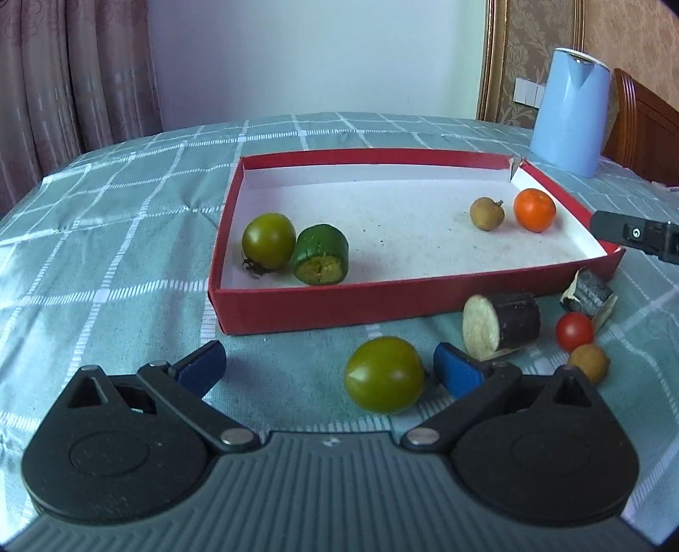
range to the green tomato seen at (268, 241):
18.5 cm
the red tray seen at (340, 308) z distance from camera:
15.6 cm
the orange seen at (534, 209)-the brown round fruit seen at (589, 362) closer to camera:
the brown round fruit
